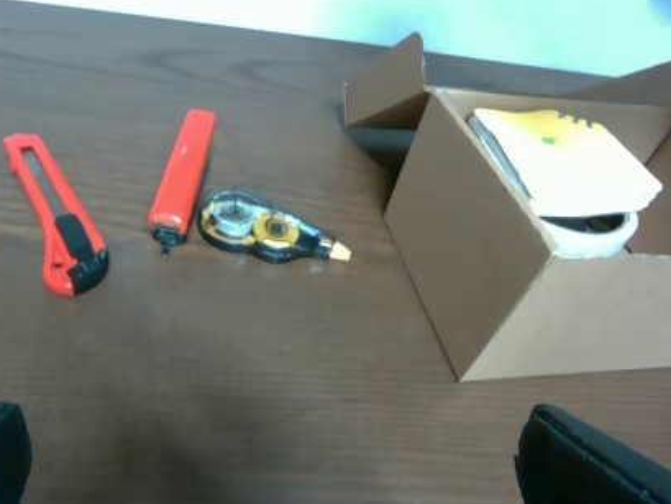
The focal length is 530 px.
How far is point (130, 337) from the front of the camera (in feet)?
0.858

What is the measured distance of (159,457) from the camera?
22.3 cm

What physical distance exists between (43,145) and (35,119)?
0.036 meters

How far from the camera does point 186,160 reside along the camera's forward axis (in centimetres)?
31.6

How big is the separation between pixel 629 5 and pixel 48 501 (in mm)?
738

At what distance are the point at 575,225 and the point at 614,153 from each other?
2.31 inches

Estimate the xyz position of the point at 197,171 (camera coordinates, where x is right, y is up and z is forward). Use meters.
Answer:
(-0.085, 0.049, 0.317)

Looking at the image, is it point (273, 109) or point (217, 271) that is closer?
point (217, 271)

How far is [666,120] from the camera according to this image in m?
0.384

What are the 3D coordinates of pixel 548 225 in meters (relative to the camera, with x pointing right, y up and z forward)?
(0.106, 0.013, 0.282)

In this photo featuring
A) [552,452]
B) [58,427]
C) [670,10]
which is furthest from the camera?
[670,10]

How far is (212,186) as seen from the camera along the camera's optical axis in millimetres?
363

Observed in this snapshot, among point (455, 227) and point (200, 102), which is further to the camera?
point (200, 102)

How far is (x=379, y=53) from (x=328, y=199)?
0.941 ft

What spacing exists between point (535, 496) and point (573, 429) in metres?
0.017

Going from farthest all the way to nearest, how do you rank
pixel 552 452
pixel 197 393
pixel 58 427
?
pixel 197 393 → pixel 58 427 → pixel 552 452

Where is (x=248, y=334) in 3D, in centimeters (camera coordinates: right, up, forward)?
(-4.7, -4.4, 28.2)

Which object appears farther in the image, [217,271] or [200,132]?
[200,132]

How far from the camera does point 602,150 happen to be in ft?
1.057

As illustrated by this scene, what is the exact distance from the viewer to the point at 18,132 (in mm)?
355

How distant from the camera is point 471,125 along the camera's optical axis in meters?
0.328

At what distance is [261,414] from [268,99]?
0.306 meters

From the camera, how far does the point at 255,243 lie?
1.050 ft
